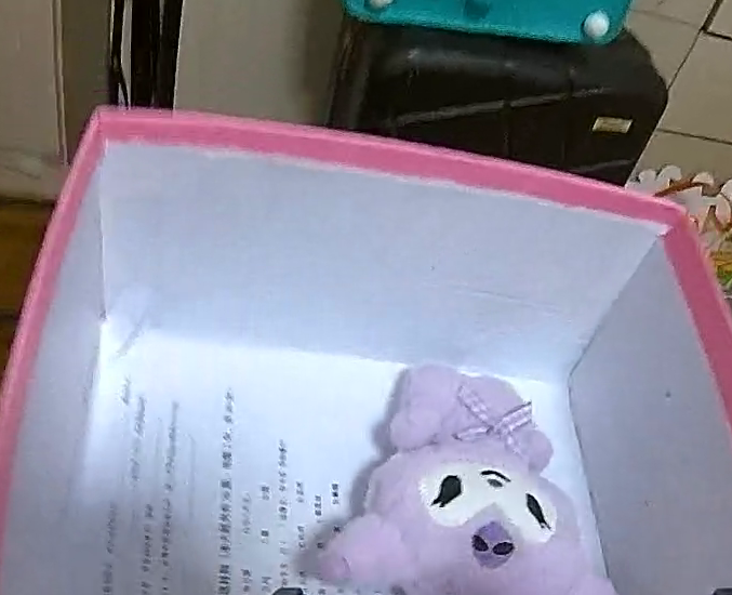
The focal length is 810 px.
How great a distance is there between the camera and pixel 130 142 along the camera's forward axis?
0.248 metres

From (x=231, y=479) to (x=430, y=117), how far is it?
2.008 feet

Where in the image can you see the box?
[57, 352]

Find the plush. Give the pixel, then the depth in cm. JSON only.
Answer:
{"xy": [464, 521], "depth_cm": 25.2}

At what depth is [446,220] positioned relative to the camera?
27.7 centimetres

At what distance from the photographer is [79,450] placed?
26.5cm

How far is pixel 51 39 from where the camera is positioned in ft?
3.452

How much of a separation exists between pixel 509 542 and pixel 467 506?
1.8 centimetres

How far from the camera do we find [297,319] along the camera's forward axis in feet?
1.022

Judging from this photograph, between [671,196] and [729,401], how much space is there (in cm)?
110.1

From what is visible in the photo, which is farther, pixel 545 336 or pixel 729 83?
pixel 729 83

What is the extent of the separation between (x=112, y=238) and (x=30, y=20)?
922 mm

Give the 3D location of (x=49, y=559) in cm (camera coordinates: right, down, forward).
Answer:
(-9.2, 7.0, 20.9)

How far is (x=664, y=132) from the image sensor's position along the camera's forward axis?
3.877 feet

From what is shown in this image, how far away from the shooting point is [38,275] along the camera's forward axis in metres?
0.195

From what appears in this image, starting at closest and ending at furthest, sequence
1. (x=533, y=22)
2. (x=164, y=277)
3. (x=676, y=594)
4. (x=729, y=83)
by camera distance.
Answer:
(x=676, y=594)
(x=164, y=277)
(x=533, y=22)
(x=729, y=83)

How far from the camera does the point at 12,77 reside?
1.086m

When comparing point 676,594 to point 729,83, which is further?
point 729,83

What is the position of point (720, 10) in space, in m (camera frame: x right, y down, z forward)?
(0.475, -0.419, 1.006)
